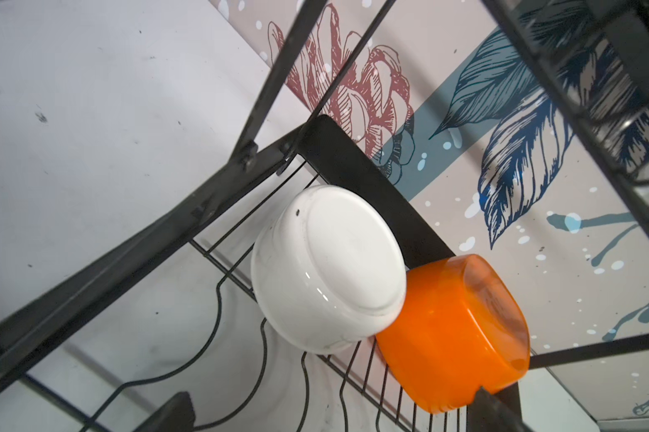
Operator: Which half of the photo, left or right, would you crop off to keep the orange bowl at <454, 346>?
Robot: Left
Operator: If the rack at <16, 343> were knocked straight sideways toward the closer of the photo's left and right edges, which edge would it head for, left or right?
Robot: Left
